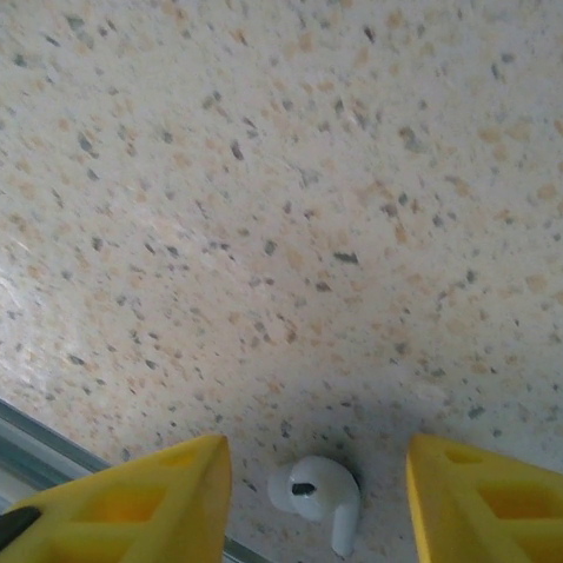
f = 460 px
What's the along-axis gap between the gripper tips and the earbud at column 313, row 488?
1.5 cm

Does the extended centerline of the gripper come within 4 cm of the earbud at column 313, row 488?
yep

